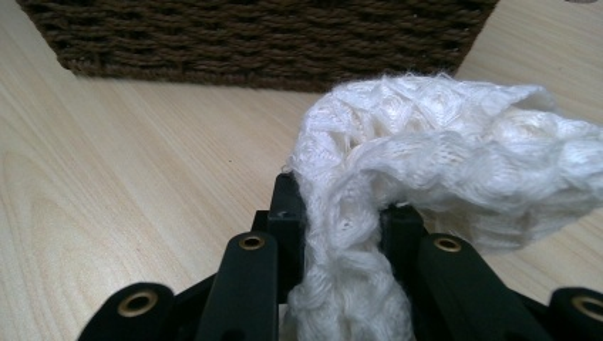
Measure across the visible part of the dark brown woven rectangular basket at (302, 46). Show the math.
Real span ≈ 25.7 cm
Edge pixels: (50, 45), (470, 45)
Span in pixels = 470 - 50 = 420 px
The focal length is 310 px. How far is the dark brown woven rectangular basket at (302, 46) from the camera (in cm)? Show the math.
Depth = focal length × real span / span in pixels = 310 × 25.7 / 420 = 19.0 cm
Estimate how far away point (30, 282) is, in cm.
14.0
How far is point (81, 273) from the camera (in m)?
0.14
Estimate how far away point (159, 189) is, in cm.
16.7
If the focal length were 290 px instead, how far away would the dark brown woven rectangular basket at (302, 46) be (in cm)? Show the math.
Depth = focal length × real span / span in pixels = 290 × 25.7 / 420 = 17.7 cm
